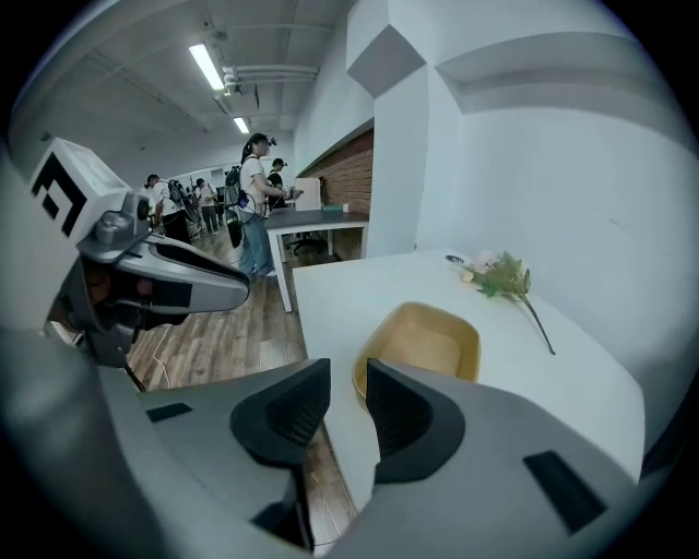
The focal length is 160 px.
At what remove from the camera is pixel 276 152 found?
457.7cm

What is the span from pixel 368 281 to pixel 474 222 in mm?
525

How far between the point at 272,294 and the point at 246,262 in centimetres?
69.0

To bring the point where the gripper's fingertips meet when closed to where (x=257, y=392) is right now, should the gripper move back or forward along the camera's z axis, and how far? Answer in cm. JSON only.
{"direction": "back", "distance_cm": 4.9}

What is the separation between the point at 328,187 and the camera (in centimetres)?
223.9

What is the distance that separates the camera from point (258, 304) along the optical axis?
1482 mm

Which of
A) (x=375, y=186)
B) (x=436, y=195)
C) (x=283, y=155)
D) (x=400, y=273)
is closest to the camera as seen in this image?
(x=400, y=273)

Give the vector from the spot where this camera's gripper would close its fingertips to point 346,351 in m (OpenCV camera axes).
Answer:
(0.009, 0.048, 0.111)

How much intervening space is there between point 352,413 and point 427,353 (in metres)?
0.13

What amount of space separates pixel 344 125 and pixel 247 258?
180.0 centimetres

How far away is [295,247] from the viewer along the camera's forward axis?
276.8 cm

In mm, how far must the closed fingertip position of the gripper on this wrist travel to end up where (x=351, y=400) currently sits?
98

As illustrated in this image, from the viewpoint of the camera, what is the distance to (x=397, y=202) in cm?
68.7

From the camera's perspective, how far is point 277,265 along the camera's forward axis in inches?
46.12

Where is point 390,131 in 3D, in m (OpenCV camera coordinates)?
(0.208, -0.674, 0.599)

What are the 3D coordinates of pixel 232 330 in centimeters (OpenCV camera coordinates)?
(-92.9, 42.9, 117.5)

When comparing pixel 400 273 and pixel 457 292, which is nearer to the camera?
pixel 457 292

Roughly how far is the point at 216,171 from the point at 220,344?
5.72 m

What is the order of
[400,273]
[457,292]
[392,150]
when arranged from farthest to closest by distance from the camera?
[392,150] > [400,273] > [457,292]

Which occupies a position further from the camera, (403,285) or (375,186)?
(375,186)

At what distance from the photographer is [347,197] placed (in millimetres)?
1667

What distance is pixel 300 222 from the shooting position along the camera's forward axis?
111.3cm

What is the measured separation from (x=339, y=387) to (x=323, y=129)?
238.4cm

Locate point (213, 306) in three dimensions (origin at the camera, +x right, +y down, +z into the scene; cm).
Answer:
(-10.4, 2.2, 11.0)

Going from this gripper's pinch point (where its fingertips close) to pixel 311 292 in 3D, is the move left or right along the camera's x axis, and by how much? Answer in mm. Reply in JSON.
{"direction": "left", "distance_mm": 63}

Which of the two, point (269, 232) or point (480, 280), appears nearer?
point (480, 280)

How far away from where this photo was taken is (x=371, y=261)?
1.564 ft
